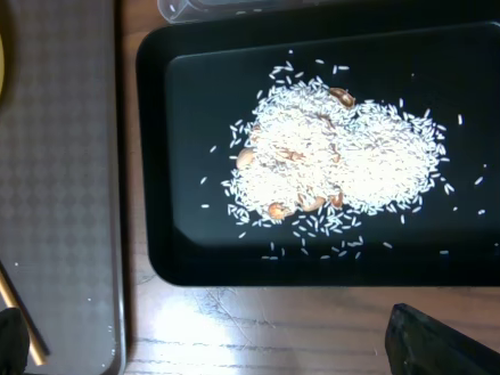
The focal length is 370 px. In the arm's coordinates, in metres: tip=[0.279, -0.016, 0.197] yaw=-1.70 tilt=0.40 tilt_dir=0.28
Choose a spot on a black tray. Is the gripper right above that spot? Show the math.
Black tray: at (459, 56)
Where the gripper would land: (243, 231)
Offset right in the picture ≈ 0.151 m
Offset up in the picture ≈ 0.129 m
Picture right, in the arm's axes = (cos(yaw), sin(yaw)) = (cos(-1.70), sin(-1.70)) = (-0.129, -0.992)
Picture up, in the arm's axes = (-sin(yaw), cos(yaw)) = (0.992, -0.129)
Move = offset right * picture right + offset up * picture up = 0.151 * (-0.129, -0.992) + 0.129 * (0.992, -0.129) = (0.108, -0.166) m
Goal = tip + move = (0.279, -0.016) + (0.108, -0.166) = (0.387, -0.182) m
Length of the move = sqrt(0.108^2 + (-0.166)^2) = 0.198 m
Lined up (within 0.02 m)? 0.198 >= 0.02, so no
